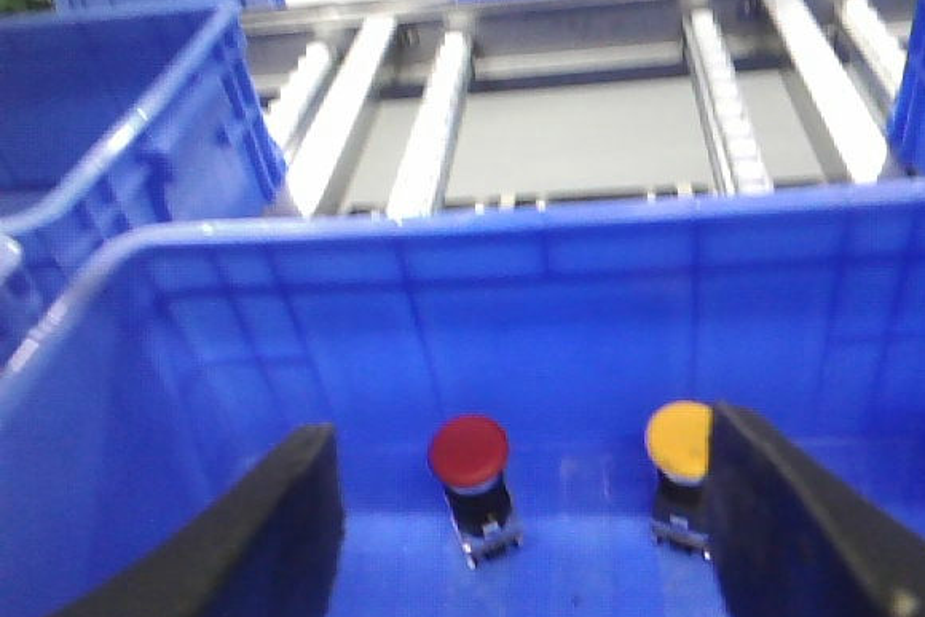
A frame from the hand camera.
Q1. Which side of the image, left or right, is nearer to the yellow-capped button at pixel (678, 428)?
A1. right

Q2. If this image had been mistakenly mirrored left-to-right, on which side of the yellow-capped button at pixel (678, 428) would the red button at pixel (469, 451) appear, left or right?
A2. right

